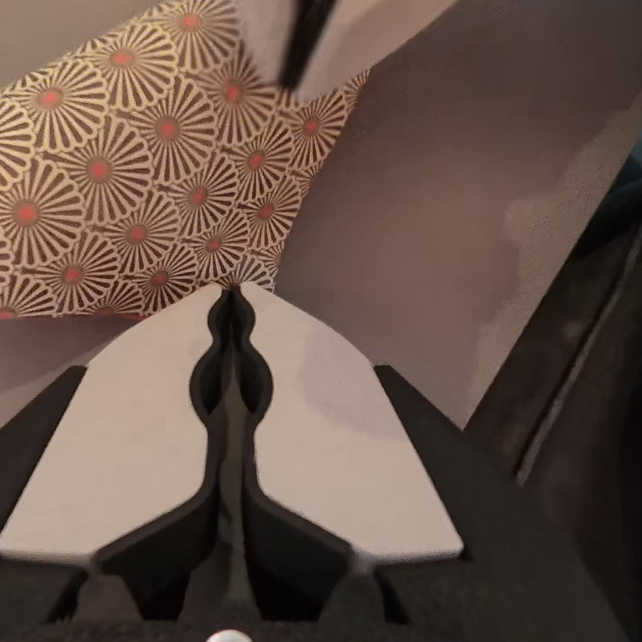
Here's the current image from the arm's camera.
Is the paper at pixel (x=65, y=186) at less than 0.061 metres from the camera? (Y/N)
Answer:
N
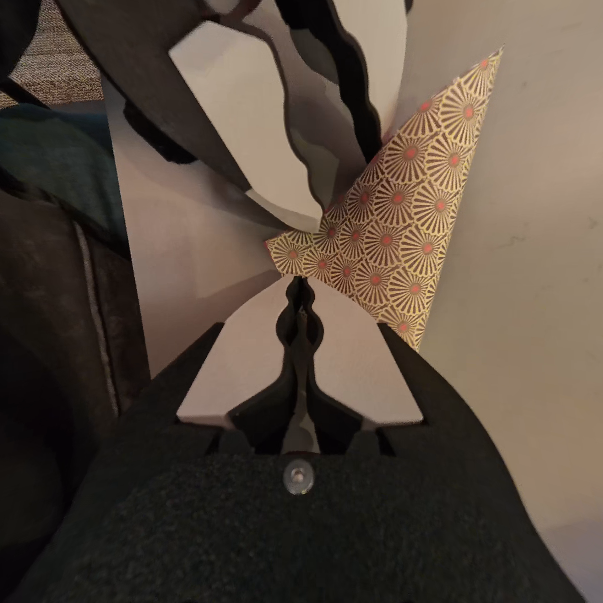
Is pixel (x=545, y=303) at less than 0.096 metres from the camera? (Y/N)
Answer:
N
